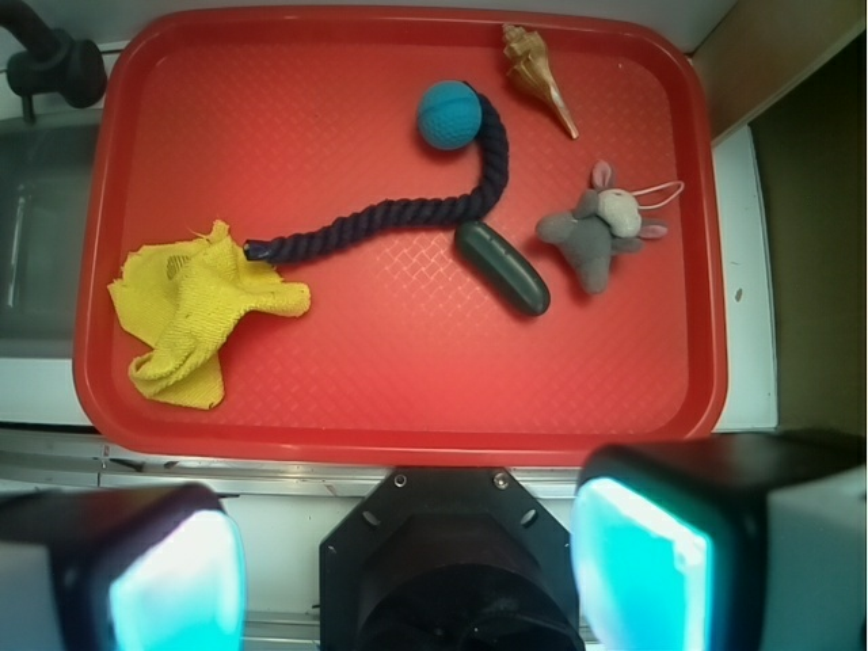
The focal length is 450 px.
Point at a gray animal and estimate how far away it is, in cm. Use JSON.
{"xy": [594, 227], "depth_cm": 26.4}
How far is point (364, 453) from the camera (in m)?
0.265
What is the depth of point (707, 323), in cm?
28.2
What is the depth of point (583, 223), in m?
0.266
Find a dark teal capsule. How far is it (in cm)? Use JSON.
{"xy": [502, 267], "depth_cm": 27.0}
